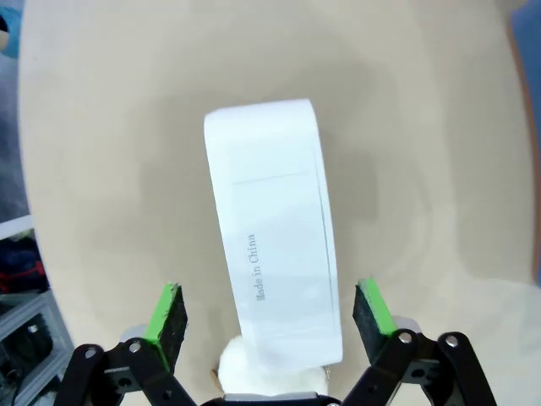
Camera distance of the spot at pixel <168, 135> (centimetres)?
The spot at pixel <168, 135> sits about 19.1 centimetres away.

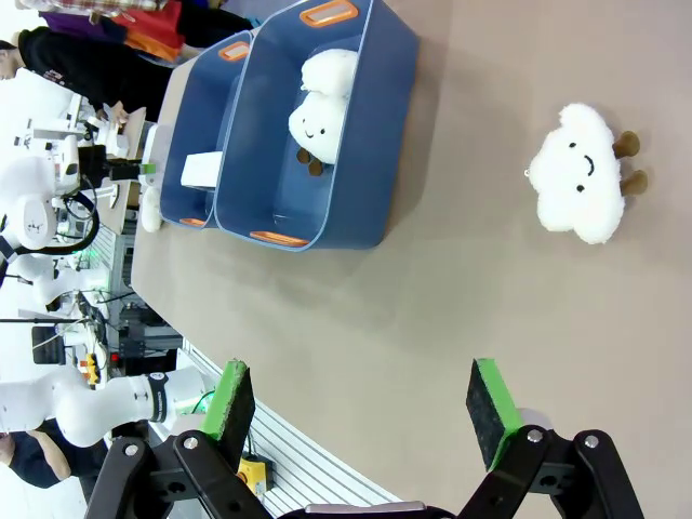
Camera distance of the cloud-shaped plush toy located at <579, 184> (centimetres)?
The cloud-shaped plush toy located at <579, 184> sits about 23.9 centimetres away.

